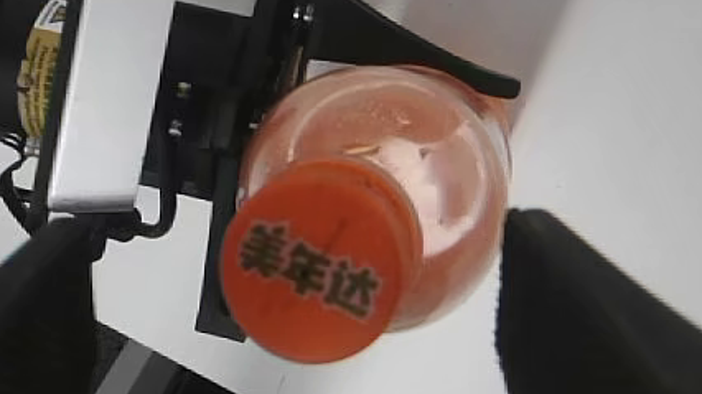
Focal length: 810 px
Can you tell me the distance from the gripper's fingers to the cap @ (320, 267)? Roughly 0.4 centimeters.
